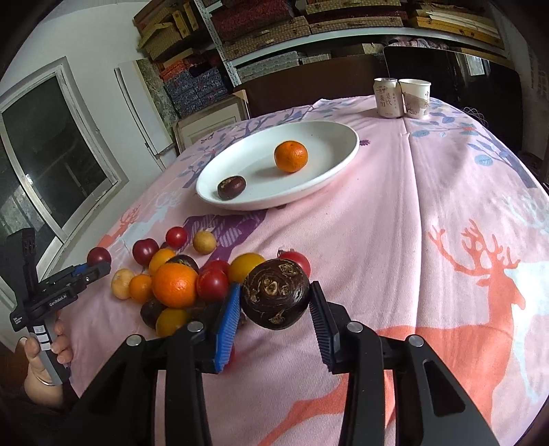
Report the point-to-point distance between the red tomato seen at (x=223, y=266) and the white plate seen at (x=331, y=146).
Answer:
25.3 cm
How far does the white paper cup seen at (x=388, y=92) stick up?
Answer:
8.7 cm
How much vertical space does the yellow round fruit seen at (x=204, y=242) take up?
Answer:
2.0 cm
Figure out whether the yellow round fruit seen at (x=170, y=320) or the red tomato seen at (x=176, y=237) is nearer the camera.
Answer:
the yellow round fruit
